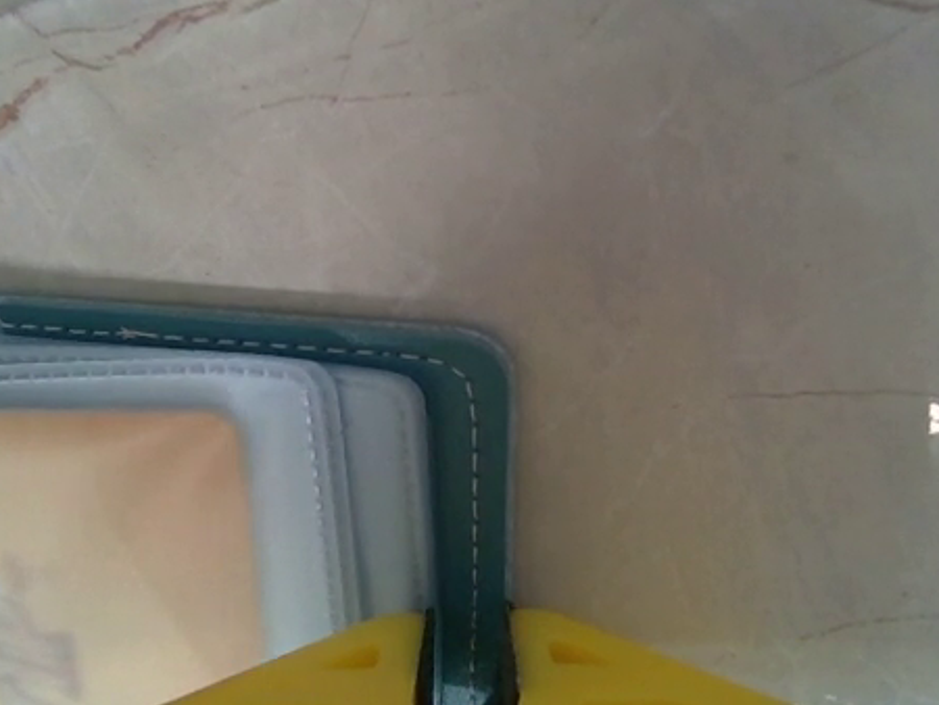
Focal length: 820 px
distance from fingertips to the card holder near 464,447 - 0.025 metres.
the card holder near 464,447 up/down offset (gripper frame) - Up by 0.025 metres.
